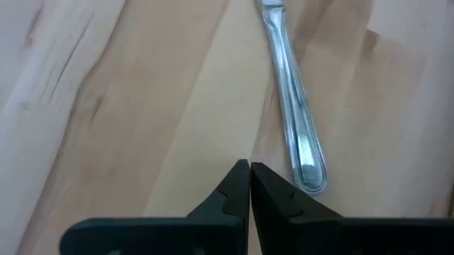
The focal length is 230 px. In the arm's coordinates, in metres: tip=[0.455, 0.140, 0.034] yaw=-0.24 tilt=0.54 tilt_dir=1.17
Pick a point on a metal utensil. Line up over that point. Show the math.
Metal utensil: pixel (303, 144)
Spot straight below the gripper: (243, 170)
Gap right in the picture ≈ 0.034 m
Gap up in the picture ≈ 0.014 m
Picture right, in the arm's axes = (cos(yaw), sin(yaw)) = (cos(-0.24), sin(-0.24)) = (0.971, -0.238)
Picture up, in the arm's axes = (-sin(yaw), cos(yaw)) = (0.238, 0.971)
Move = gap right × picture right + gap up × picture up = 0.034 × (0.971, -0.238) + 0.014 × (0.238, 0.971) = (0.036, 0.006) m
New position = tip + move = (0.455, 0.140) + (0.036, 0.006) = (0.491, 0.146) m
Distance to move = √(0.036² + 0.006²) = 0.036 m
Already lined up (within 0.02 m)? 0.036 ≥ 0.02, so no
